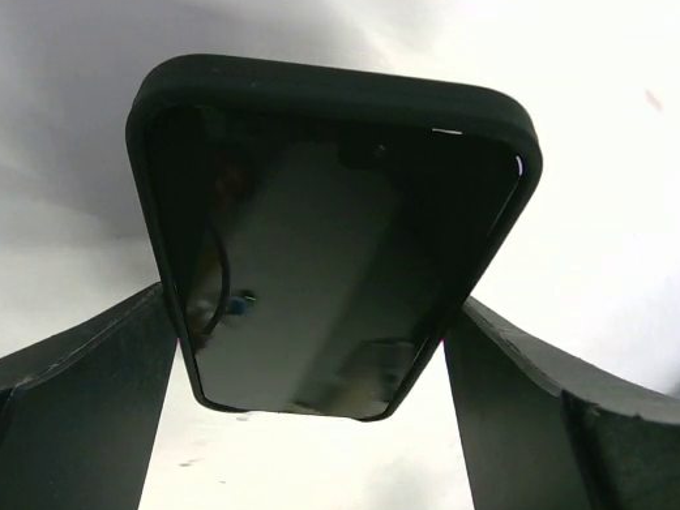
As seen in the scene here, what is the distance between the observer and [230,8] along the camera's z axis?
12.7cm

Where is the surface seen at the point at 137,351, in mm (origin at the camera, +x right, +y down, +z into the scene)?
(-47, 22, 118)

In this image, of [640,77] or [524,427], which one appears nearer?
[524,427]

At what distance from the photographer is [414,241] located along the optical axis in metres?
0.111

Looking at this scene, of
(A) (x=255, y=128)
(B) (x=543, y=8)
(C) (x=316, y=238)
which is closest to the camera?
(A) (x=255, y=128)

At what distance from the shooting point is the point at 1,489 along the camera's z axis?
0.232 feet

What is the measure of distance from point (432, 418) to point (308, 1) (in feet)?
0.999

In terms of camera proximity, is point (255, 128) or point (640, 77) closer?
point (255, 128)

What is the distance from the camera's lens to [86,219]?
150 millimetres

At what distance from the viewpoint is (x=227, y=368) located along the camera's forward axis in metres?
0.162

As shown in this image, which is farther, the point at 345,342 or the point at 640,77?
the point at 640,77

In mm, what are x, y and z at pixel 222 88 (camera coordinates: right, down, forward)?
(-19, -27, 83)

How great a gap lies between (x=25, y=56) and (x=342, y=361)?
116 millimetres

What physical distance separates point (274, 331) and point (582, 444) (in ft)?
0.295

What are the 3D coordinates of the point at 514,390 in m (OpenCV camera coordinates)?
(0.031, 0.024, 0.093)

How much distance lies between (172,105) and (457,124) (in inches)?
1.88

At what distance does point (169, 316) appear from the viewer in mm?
139

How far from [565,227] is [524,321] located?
7.8cm

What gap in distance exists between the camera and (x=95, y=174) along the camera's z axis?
141mm

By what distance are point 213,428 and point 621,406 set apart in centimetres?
22.3

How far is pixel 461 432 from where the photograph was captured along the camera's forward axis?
13.3cm

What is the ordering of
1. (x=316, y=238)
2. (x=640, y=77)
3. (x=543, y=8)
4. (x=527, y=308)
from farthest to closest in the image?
(x=527, y=308), (x=640, y=77), (x=543, y=8), (x=316, y=238)

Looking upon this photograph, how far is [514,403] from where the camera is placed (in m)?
0.094
